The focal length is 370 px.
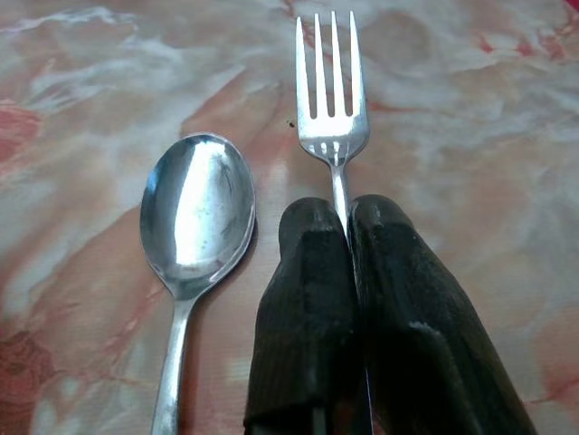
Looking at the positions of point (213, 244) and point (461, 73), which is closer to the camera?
point (213, 244)

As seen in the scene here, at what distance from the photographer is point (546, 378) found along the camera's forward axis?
107 mm

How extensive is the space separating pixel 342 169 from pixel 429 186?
0.140 ft

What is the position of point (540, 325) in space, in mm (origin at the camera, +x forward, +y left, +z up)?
(116, -82, -36)

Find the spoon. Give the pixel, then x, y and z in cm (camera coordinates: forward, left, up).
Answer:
(196, 213), at (11.6, 3.0, 0.0)

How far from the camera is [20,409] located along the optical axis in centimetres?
10.1

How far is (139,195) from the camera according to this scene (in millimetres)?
144

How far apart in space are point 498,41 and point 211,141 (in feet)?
0.635

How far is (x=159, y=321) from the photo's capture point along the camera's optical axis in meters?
0.115

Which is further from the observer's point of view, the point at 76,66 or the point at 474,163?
the point at 76,66

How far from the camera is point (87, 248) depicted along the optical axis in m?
0.130

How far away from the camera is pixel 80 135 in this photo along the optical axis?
0.164m

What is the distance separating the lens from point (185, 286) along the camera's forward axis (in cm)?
11.2

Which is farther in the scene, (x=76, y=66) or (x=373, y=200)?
(x=76, y=66)

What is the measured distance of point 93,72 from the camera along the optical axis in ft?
0.629

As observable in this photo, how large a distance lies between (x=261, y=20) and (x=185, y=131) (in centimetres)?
10.6

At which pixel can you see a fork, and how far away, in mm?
[333,134], 135 mm

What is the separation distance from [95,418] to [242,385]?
0.042 meters

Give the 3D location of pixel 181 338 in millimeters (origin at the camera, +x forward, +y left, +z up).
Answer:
(108, 33, -38)
